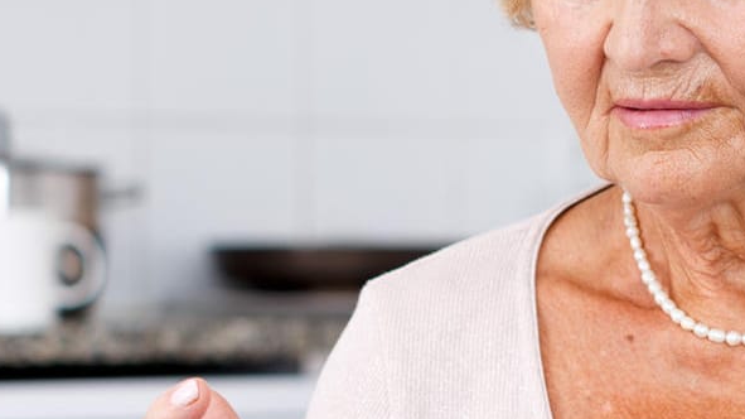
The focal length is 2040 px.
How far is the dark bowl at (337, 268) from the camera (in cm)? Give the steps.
Endpoints: (210, 251), (436, 251)
Actual span ≈ 31.2 cm
Apparent span = 436 - 210 = 226 px
Distance = focal length × actual span / apparent span = 2040 × 31.2 / 226 = 281.6 cm
